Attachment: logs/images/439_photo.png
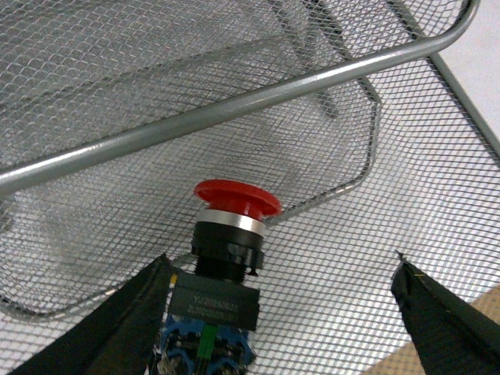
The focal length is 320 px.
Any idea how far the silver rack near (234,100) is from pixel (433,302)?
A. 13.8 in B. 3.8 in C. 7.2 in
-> B
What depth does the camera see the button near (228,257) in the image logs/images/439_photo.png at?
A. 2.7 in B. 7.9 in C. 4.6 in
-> C
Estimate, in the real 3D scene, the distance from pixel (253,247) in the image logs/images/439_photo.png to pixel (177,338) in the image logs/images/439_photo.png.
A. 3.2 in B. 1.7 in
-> B
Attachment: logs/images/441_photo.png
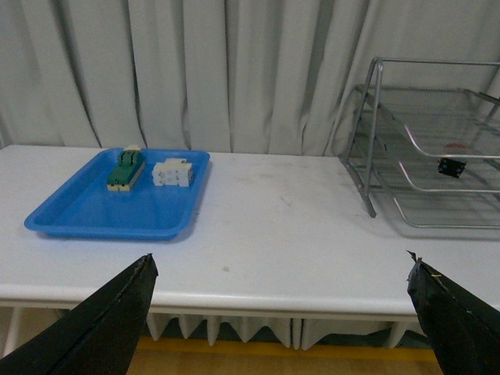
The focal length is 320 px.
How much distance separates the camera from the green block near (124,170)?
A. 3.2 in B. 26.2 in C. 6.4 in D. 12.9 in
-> B
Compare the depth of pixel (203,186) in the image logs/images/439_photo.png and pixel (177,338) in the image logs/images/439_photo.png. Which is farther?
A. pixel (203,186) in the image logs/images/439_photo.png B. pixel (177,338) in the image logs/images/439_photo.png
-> A
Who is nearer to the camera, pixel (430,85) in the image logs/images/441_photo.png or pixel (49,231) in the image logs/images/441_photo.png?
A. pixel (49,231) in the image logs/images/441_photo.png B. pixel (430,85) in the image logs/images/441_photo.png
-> A
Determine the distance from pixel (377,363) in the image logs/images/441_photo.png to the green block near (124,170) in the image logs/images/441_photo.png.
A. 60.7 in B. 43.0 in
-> B
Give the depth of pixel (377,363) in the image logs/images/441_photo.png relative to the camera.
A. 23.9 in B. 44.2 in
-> B
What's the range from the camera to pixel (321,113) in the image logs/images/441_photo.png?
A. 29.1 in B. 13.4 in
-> A
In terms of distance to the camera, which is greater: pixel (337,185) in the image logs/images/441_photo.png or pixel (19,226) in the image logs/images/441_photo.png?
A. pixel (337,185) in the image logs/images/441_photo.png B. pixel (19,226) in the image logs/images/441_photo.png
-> A
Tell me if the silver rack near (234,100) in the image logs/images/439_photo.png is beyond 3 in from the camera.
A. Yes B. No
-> A
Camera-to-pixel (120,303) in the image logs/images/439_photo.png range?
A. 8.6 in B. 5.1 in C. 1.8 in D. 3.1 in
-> D
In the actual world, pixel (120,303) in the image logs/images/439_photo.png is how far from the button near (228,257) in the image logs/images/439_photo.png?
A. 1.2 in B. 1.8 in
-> B
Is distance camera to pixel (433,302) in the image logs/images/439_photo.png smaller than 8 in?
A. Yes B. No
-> A
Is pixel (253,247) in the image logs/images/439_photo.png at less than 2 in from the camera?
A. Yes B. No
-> B
